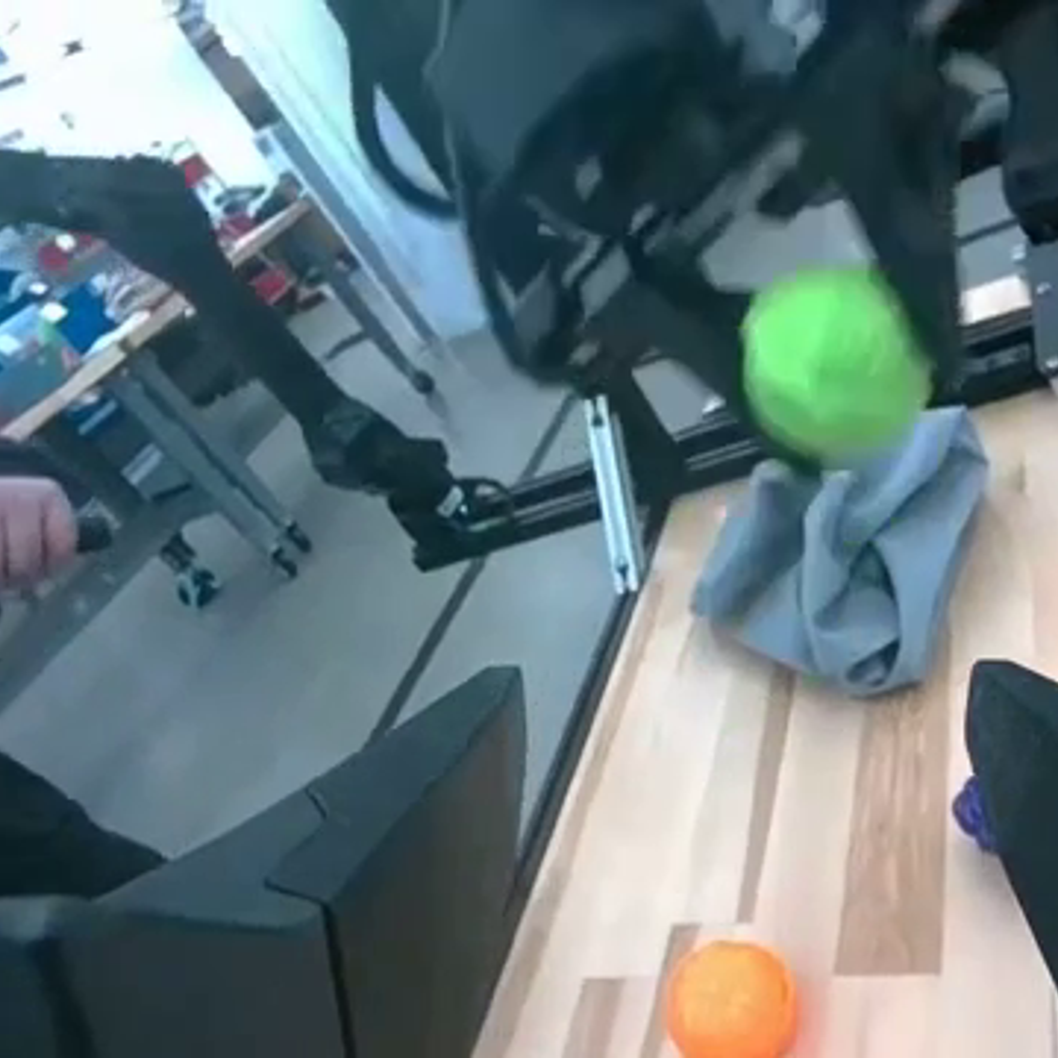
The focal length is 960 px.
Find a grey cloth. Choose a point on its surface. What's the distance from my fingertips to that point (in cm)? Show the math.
Where the fingertips would meet: pixel (750, 697), depth ~ 10.9 cm
Grey cloth: pixel (827, 574), depth ~ 52.2 cm
Forward = object depth - fingertip depth = 52.2 - 10.9 = 41.3 cm
Right of the fingertips ~ 8.2 cm
Down from the fingertips ~ 0.3 cm
Distance = sqrt(forward**2 + right**2 + down**2) = sqrt(41.3**2 + 8.2**2 + 0.3**2) = 42.1 cm
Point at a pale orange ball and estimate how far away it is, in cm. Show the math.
Pixel: (730, 983)
Opposite edges: (668, 999), (794, 999)
Size in pixels = 794 - 668 = 126 px
True size ~ 5.2 cm
Depth = focal length * true size / size in pixels = 960 * 5.2 / 126 = 39.6 cm
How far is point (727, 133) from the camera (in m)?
0.249
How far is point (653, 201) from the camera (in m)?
0.264
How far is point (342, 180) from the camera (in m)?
4.234
